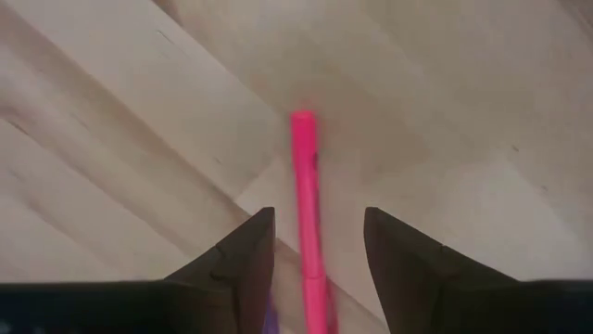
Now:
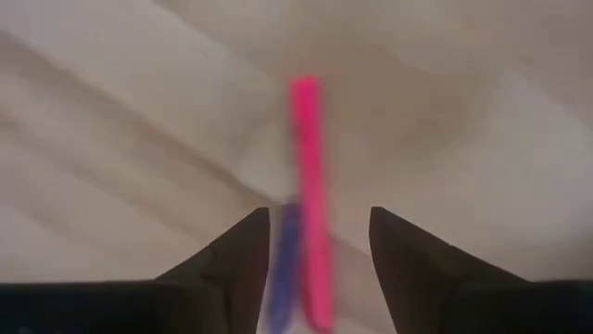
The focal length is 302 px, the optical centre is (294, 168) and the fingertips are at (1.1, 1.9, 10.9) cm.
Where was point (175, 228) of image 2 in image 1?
[170, 238]
